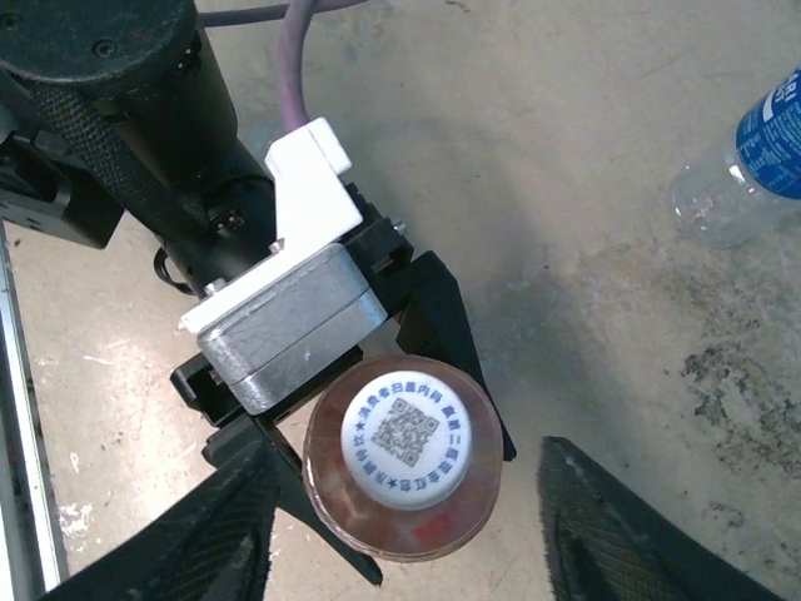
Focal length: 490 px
**Question:** how far forward along the gripper's pointing direction is the blue-labelled bottle at 764,138 relative to the finger tips
In millimetres, please. Return JSON.
**Answer:** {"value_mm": 200}

**Question:** how far is the white cap at 407,436 in front of gripper along the direction its pointing
In millimetres, please. Return JSON.
**Answer:** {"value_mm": 11}

**Question:** gap between jaw tips and the orange bottle at 401,532 (millimetres)? Return JSON.
**Answer:** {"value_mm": 26}

**Question:** From the wrist camera, does the blue-labelled bottle at 764,138 show up left or right of the gripper? Return JSON.
**Answer:** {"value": "right"}

